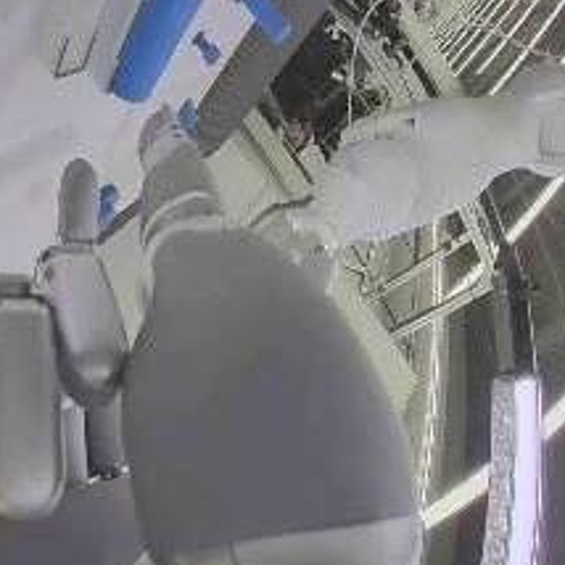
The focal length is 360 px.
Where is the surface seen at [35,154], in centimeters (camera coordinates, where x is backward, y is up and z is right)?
(-17.0, 6.3, -14.3)

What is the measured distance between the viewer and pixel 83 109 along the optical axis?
0.18m

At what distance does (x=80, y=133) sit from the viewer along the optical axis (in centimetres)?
20.1

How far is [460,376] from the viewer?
7.704 feet

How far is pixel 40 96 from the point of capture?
0.14 meters

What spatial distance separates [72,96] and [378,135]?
0.34 m

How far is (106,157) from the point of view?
27.1cm

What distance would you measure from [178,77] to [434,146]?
0.966 feet

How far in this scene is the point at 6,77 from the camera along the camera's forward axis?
0.353ft

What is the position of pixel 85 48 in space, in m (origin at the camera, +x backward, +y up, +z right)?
(-0.129, 0.086, -0.082)

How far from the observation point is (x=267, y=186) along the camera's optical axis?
1.44 metres

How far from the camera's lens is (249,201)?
1377 millimetres

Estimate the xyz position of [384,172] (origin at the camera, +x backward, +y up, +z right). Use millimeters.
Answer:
(-392, 92, 115)

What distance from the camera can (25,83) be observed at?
12.0 cm
